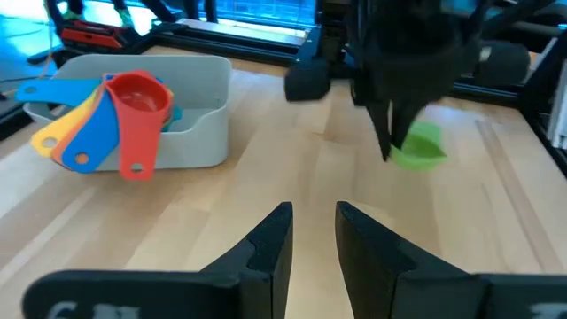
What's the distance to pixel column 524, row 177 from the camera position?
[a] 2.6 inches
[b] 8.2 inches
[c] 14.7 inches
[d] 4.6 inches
c
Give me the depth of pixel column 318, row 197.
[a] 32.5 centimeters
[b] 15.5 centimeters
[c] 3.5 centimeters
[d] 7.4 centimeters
a
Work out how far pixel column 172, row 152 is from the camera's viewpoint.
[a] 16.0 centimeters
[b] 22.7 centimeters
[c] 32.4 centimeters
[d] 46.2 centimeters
c
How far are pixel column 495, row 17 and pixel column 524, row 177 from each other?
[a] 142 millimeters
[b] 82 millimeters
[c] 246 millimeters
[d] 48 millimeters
c
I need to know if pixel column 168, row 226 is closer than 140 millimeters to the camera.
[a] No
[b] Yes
a
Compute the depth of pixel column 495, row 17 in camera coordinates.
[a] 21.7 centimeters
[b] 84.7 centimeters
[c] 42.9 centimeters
c
